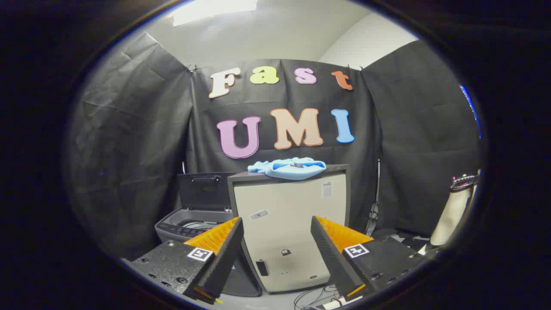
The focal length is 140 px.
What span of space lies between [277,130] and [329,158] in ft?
1.439

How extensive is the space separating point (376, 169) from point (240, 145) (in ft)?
3.884

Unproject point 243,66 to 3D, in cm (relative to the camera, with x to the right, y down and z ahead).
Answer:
(-30.8, -93.9, 92.6)

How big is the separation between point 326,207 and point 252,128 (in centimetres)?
71.8

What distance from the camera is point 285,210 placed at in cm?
40.1

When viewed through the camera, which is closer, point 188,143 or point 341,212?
point 341,212

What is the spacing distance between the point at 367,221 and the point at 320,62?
1.947 meters

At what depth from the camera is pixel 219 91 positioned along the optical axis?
0.900 metres

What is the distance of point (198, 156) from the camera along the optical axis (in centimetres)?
87.1

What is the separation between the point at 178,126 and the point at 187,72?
682mm

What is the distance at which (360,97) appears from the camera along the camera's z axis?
1.014m

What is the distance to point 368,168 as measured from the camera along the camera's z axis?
1.028 metres

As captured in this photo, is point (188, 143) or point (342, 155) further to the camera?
point (342, 155)

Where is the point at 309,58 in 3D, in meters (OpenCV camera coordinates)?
(0.441, -1.727, 1.514)

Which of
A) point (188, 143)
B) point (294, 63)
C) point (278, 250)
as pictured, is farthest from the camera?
point (294, 63)

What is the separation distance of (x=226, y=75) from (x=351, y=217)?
5.904 feet

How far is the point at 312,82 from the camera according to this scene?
0.975 metres

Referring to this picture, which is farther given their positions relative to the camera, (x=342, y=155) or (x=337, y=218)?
(x=342, y=155)

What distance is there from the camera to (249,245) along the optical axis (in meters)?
0.380

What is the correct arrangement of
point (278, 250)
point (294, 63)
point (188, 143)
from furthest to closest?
point (294, 63) > point (188, 143) > point (278, 250)

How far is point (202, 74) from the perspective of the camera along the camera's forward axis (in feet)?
2.915

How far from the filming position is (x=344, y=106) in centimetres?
99.3

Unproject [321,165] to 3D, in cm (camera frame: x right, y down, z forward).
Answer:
(12.7, 1.8, 41.3)
